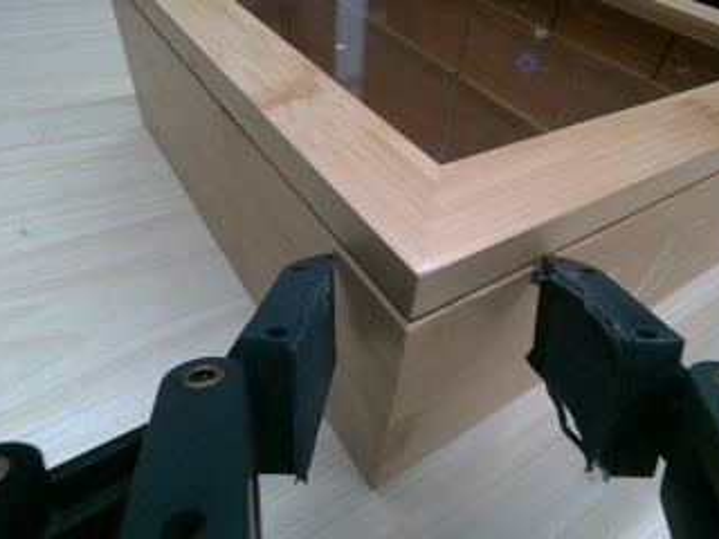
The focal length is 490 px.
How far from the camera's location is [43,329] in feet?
0.563

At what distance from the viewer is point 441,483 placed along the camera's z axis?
13.9 centimetres

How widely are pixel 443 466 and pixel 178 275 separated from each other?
0.394 feet

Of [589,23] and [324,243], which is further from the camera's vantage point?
[589,23]

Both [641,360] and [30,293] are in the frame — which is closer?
[641,360]

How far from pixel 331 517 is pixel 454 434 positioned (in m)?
0.042

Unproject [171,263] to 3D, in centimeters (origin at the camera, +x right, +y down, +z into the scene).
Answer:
(-7.3, -0.2, 19.6)

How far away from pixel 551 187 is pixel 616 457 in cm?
4.7

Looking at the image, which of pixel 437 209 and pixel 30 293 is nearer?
pixel 437 209

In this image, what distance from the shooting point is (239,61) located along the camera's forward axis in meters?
0.118

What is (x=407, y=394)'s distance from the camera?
0.094 meters

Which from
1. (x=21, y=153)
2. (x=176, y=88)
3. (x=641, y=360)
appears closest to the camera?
(x=641, y=360)

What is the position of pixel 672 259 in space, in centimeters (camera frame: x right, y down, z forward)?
(10.9, -0.4, 16.2)

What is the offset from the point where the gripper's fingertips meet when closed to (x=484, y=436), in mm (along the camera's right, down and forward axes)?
(21, 45, 37)

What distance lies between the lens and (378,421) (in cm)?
10.2

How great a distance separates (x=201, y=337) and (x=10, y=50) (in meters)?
0.276

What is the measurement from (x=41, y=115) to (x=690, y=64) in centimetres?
32.6

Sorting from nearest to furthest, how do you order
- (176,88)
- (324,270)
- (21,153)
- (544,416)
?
(324,270) < (544,416) < (176,88) < (21,153)

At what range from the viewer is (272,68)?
4.56 inches

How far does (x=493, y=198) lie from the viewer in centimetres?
8.4

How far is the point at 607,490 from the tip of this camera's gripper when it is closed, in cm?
8.4

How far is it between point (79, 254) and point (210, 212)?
5.3 centimetres

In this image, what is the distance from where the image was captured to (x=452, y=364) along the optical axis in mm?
97

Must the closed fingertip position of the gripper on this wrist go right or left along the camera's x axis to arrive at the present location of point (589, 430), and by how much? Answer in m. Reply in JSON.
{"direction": "right", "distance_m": 0.019}

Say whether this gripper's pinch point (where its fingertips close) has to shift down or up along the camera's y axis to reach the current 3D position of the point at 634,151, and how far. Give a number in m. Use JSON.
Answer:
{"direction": "up", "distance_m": 0.032}

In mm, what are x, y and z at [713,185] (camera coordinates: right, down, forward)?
(100, -24, 129)

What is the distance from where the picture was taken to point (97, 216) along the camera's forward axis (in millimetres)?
214
